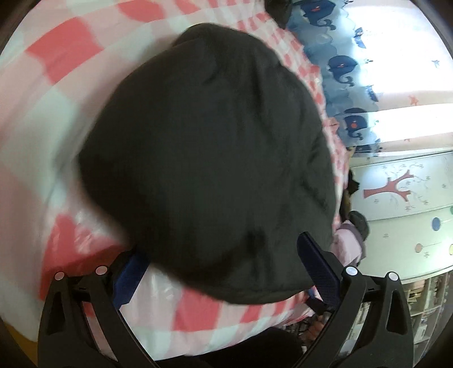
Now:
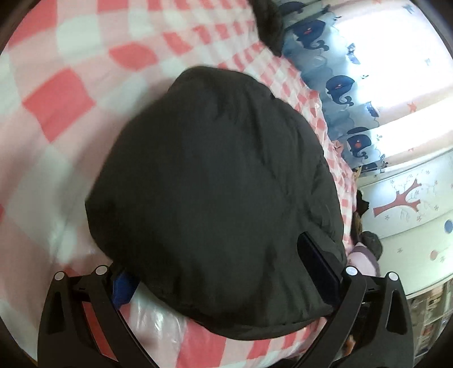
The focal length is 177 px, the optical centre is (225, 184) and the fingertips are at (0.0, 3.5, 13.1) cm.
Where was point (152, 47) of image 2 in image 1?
[161, 4]
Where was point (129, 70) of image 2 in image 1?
[138, 22]
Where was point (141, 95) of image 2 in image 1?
[149, 44]
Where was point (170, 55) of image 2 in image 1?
[178, 13]
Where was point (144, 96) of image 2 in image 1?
[152, 45]
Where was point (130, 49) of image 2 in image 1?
[140, 4]
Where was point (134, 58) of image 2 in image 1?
[143, 12]
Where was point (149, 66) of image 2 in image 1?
[157, 20]
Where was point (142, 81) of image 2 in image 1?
[150, 32]
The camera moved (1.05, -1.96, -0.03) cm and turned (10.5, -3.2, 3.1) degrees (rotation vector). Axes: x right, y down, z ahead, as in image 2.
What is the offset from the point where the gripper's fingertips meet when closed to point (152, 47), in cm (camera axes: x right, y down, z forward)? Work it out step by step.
Same point in image 1: (161, 4)
Lens distortion: too large to triangulate
Depth by eye ≈ 16.7 cm
Right of the camera ≈ -9.8 cm
Down from the camera ≈ -18.3 cm
From the fingertips = (right, down, depth) - fingertips = (-9.8, -18.3, 16.7) - (0.0, 3.5, 13.1) = (-9.8, -21.8, 3.6) cm
If I closed now, would that point be between the fingertips? no
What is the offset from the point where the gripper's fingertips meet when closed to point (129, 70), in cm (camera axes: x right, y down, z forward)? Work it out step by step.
Same point in image 1: (138, 22)
Lens distortion: too large to triangulate
Depth by eye ≈ 13.9 cm
Right of the camera ≈ -10.3 cm
Down from the camera ≈ -12.3 cm
From the fingertips = (right, down, depth) - fingertips = (-10.3, -12.3, 13.9) - (0.0, 3.5, 13.1) = (-10.3, -15.8, 0.8) cm
If I closed now, would that point be between the fingertips? no
